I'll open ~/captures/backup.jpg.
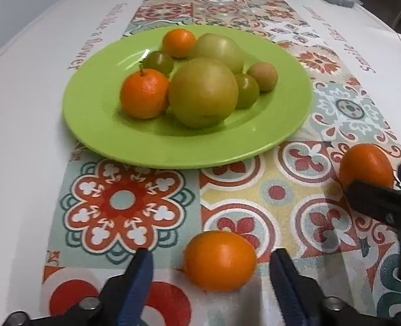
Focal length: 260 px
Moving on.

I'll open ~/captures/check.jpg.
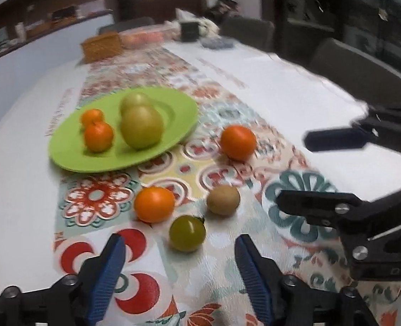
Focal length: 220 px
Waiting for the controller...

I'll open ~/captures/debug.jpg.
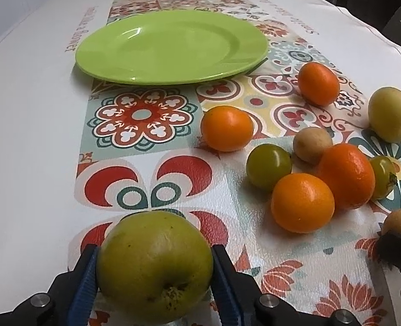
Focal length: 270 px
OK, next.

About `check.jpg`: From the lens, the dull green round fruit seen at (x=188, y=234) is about 149 mm away.
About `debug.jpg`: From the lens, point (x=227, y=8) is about 430 mm away.
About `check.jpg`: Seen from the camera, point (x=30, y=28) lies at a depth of 1267 mm.
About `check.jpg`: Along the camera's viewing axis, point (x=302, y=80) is 457 mm out.
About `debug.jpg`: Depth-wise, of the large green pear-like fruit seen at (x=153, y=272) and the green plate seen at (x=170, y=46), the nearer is the large green pear-like fruit.
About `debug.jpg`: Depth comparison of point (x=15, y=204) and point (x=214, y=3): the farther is point (x=214, y=3).
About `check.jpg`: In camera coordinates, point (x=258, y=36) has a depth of 719 mm.
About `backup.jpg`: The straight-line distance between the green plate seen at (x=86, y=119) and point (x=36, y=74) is 181 mm.
